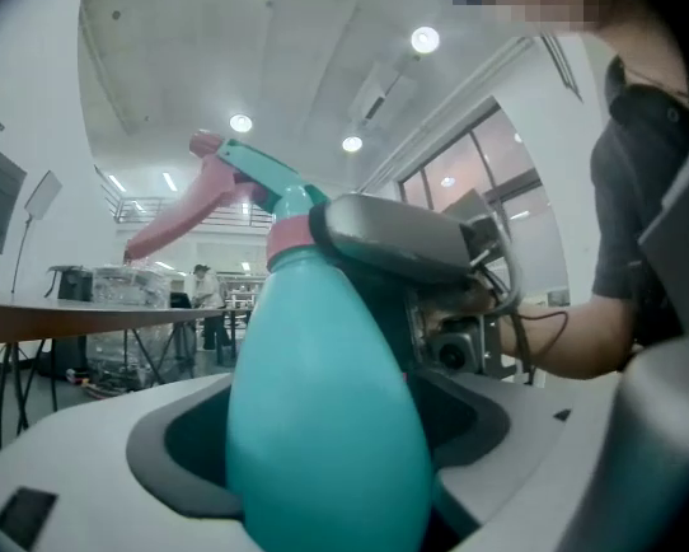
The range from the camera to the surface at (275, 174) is 93mm.
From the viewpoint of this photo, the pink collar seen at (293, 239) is 75mm away.
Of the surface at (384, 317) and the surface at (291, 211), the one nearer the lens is the surface at (291, 211).
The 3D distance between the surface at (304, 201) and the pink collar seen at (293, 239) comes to 23mm.
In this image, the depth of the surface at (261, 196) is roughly 96mm.
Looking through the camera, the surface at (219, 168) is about 93mm away.
